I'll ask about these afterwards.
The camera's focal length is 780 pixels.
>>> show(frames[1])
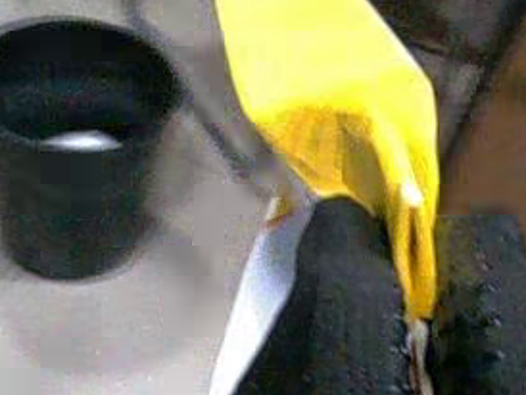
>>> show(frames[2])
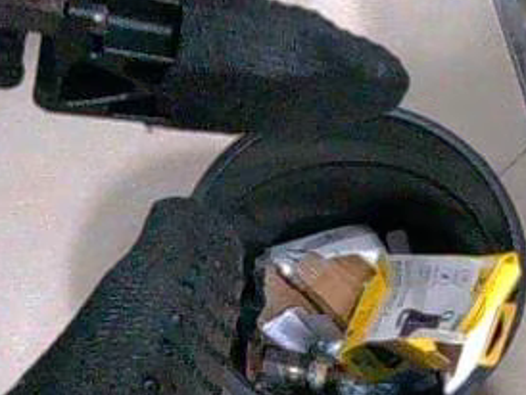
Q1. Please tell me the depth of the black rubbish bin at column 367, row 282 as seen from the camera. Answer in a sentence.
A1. It's 64.7 cm away.

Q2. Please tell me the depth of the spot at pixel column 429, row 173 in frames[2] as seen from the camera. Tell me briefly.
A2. Maybe 61.4 cm.

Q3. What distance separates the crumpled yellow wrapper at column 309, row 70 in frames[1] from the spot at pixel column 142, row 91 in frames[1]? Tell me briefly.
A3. Straight line: 93.6 cm.

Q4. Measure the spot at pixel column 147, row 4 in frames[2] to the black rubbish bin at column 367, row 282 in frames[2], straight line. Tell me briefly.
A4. 52.2 cm

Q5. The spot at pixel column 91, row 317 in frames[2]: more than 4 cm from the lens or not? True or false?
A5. True.

